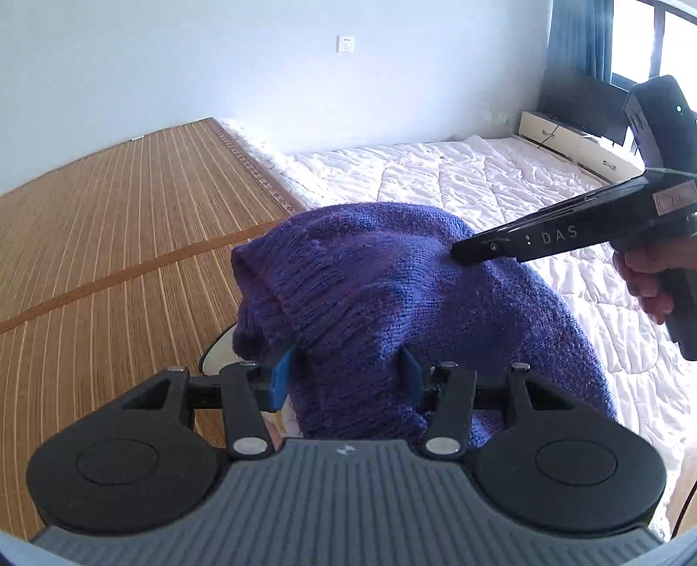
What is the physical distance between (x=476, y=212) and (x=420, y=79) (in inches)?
33.90

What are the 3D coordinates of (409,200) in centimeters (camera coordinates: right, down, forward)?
(24.9, -29.6, 127.8)

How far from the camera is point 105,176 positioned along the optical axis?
747 mm

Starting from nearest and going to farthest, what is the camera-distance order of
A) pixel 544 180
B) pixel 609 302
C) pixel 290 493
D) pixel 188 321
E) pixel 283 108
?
pixel 290 493 < pixel 188 321 < pixel 609 302 < pixel 283 108 < pixel 544 180

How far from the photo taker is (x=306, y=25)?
1070 mm

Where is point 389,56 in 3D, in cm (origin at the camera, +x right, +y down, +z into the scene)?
(20.5, -107.5, 135.2)

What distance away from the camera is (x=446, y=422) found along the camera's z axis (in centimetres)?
6.7

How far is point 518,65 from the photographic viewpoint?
177.7cm

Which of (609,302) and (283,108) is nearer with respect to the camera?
(609,302)

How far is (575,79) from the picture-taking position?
5.705 ft

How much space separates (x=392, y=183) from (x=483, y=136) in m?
1.164

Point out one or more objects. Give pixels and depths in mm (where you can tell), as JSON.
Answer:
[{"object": "white quilted cover", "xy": [501, 182], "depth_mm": 1515}, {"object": "bamboo mat", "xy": [109, 244], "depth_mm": 495}, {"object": "curtain", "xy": [575, 39], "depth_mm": 1559}, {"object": "purple-blue knitted garment", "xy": [370, 295]}]

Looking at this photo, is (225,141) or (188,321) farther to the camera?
(225,141)

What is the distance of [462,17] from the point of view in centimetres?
136.5

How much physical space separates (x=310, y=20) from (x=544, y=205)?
1.369 meters

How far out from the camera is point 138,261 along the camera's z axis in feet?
1.510

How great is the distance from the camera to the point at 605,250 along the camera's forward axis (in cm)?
104.5

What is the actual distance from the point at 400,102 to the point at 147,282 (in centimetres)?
157.1
